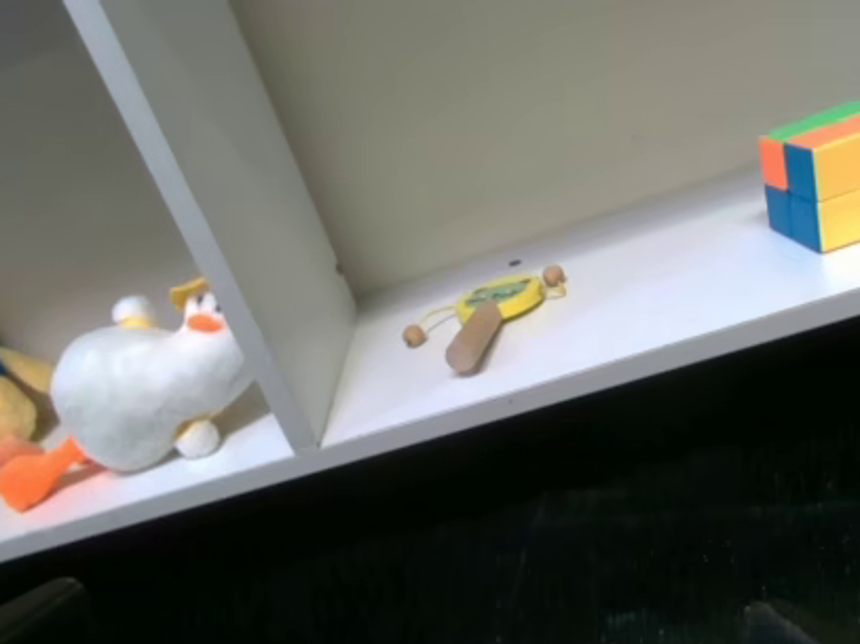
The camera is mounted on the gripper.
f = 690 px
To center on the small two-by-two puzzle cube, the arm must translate right.
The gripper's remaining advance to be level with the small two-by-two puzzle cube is 24.3 cm.
